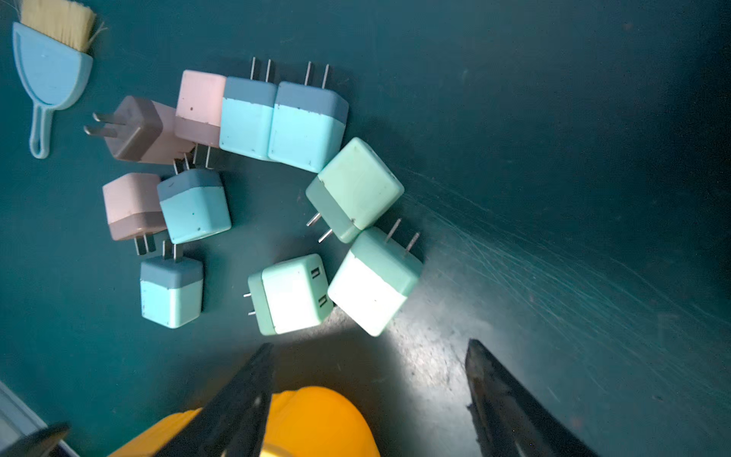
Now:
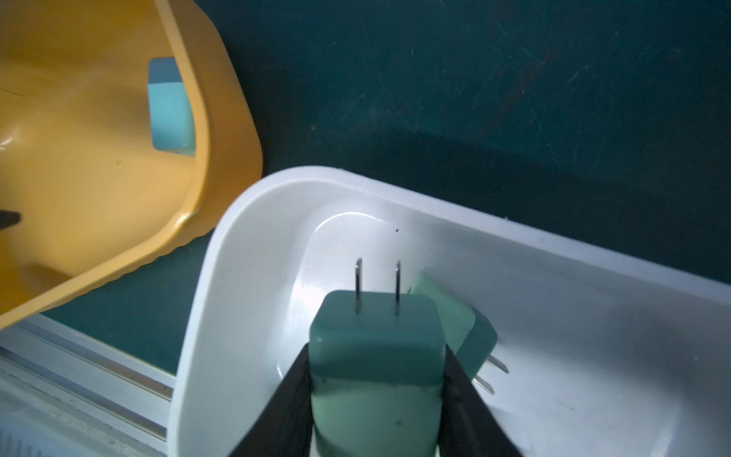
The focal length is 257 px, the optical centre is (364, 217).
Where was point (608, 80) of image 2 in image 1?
out of view
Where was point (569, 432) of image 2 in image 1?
out of view
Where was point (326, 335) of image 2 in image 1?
moved
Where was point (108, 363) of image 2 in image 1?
out of view
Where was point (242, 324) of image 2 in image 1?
out of view
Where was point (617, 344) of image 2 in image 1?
out of view
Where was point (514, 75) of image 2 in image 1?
out of view
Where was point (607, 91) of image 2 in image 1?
out of view
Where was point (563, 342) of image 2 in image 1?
out of view
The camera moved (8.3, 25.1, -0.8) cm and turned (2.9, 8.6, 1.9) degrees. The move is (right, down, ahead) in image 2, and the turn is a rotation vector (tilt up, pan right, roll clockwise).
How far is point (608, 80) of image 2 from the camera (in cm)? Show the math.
Match in image 1: out of view, so can't triangulate
Depth ≈ 14.1 cm
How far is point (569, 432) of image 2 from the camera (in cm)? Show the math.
Match in image 1: out of view, so can't triangulate
Depth ≈ 14.4 cm
